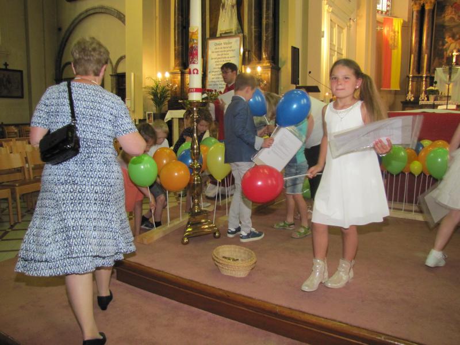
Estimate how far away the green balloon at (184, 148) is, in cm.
415.2
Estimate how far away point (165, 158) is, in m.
3.641
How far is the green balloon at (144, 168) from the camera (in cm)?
303.3
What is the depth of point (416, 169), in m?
3.959
